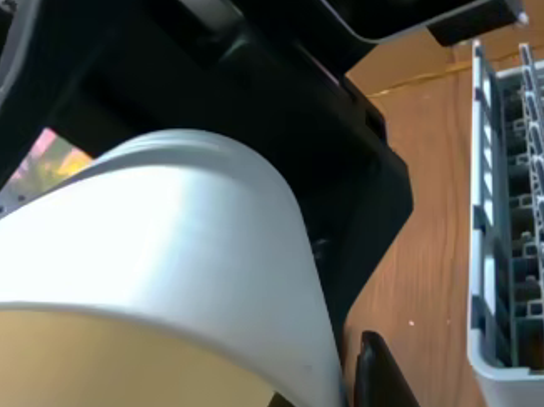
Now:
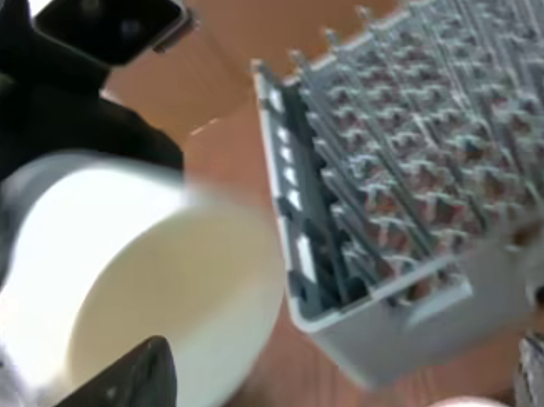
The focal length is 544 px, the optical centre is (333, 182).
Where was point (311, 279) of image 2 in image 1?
[491, 309]
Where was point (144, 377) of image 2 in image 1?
on the gripper
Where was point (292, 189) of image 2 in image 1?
[488, 198]
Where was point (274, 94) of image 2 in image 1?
[485, 83]
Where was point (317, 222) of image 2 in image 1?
[504, 244]
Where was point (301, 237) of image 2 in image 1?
[488, 257]
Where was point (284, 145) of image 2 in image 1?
[488, 146]
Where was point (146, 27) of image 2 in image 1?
moved
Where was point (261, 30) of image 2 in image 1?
hidden
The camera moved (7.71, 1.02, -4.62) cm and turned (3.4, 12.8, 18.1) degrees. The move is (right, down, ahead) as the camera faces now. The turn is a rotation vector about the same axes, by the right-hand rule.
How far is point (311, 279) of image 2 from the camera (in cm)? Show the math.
Same point in image 1: (491, 309)
Lens distortion: small
Without the rotation = (491, 309) rotated by (-3.4, -12.8, -18.1) degrees = (403, 301)
Disparity in x = 403 - 311 = 92 px
Pixels from centre = 403 - 333 = 70 px
Depth = (focal length * move right - pixels from centre * move ahead) / disparity = (544 * 7.71 - 70 * (-4.62)) / 92 = (4194.24 - (-323.4)) / 92 = 4517.64 / 92 = 49.1 cm
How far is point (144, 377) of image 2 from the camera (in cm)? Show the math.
Same point in image 1: it moves with the camera, so can't triangulate
Depth by eye: about 8.4 cm
